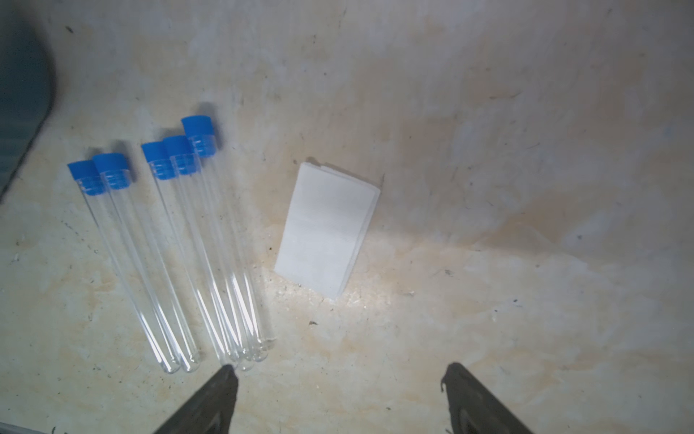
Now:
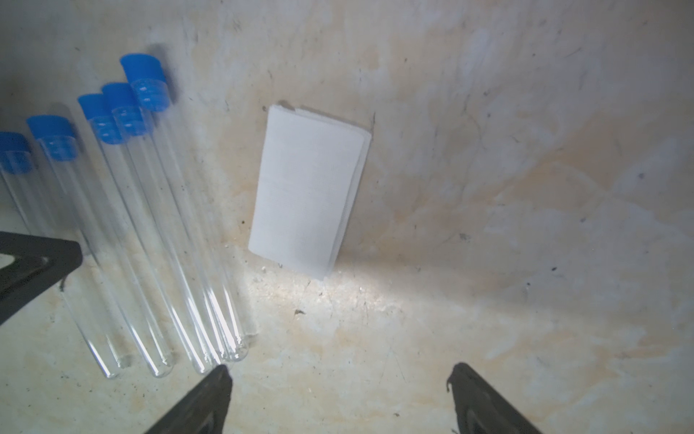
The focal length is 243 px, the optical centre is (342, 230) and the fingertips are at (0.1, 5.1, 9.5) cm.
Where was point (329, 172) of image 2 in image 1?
[345, 215]
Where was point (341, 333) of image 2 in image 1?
[347, 342]
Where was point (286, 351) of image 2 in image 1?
[299, 354]
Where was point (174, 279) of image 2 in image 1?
[207, 290]
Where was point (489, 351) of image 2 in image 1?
[464, 360]
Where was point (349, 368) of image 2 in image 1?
[352, 370]
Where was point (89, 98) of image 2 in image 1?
[150, 146]
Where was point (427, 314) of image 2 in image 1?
[416, 329]
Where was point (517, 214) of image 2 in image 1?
[489, 258]
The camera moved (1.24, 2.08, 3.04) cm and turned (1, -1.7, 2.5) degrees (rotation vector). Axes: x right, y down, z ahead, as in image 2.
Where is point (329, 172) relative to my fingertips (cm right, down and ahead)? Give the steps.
Same point in image 1: (345, 215)
Lens distortion: small
Without the rotation = (345, 215) rotated by (-1, 1.7, -2.5) degrees = (352, 219)
Shift in y = 219 − 172 = 47 px
Pixels from centre = 219 − 230 = -11 px
Depth = (focal length × move down − pixels from centre × move ahead) / shift = (243 × 2.08 − (-11) × 3.04) / 47 = (505.44 − (-33.44)) / 47 = 538.88 / 47 = 11.5 cm
Right of the camera ≈ -0.6 cm
Down from the camera ≈ -2.5 cm
Offset = (right, down, depth) − fingertips = (-0.6, -2.5, 11.5) − (0.1, 5.1, 9.5) = (-0.7, -7.6, 2.0) cm
Is that point where the fingertips would close? no
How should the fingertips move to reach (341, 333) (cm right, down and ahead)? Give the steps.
Same point in image 1: (347, 342)
Lens distortion: small
Without the rotation = (347, 342) rotated by (-1, 1.7, -2.5) degrees = (359, 347)
Shift in x = 359 − 341 = 18 px
Pixels from centre = 359 − 342 = 17 px
Depth = (focal length × move right − pixels from centre × move ahead) / shift = (243 × 1.24 − 17 × 3.04) / 18 = (301.32 − 51.68) / 18 = 249.64 / 18 = 13.9 cm
Right of the camera ≈ -0.1 cm
Down from the camera ≈ 5.5 cm
Offset = (right, down, depth) − fingertips = (-0.1, 5.5, 13.9) − (0.1, 5.1, 9.5) = (-0.2, 0.4, 4.4) cm
Is that point where the fingertips would close? no
